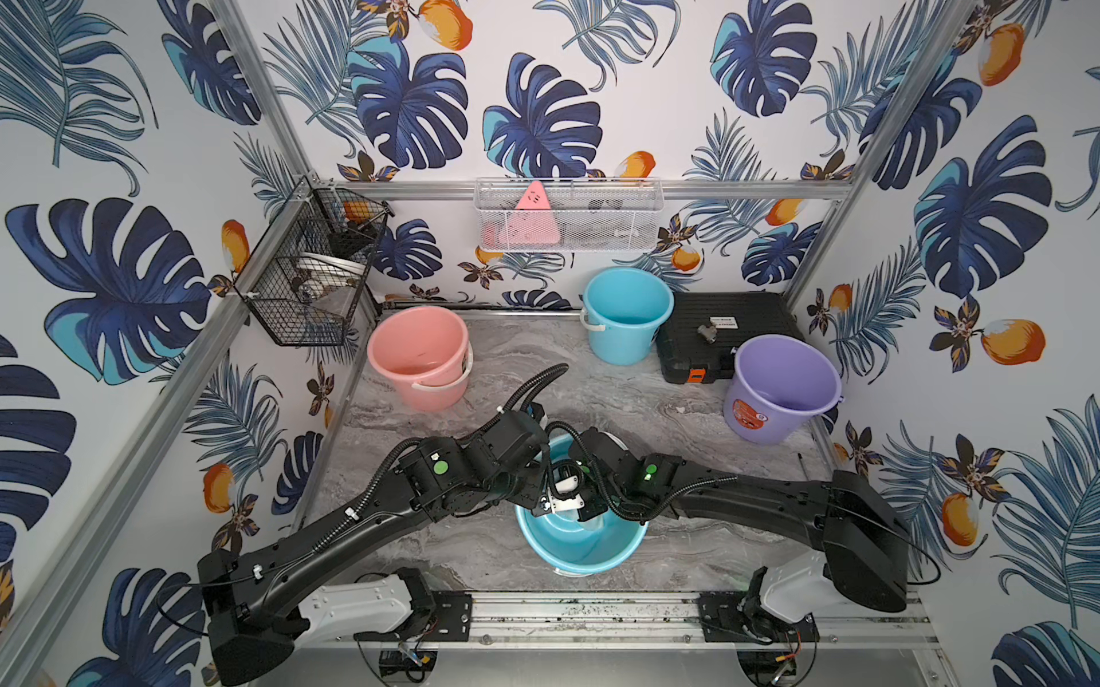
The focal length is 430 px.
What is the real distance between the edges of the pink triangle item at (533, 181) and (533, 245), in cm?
13.3
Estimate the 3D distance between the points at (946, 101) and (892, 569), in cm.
79.3
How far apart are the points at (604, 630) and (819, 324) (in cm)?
88.8
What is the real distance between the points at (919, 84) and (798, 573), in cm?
88.3
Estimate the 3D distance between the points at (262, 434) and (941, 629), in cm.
128.3
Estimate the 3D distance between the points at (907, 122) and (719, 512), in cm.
85.6
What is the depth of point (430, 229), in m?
1.054
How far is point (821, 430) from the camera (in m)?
1.064
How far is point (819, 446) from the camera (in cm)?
100.1
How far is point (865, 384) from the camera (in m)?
0.919
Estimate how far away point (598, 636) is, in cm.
75.0
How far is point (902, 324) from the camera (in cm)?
82.9
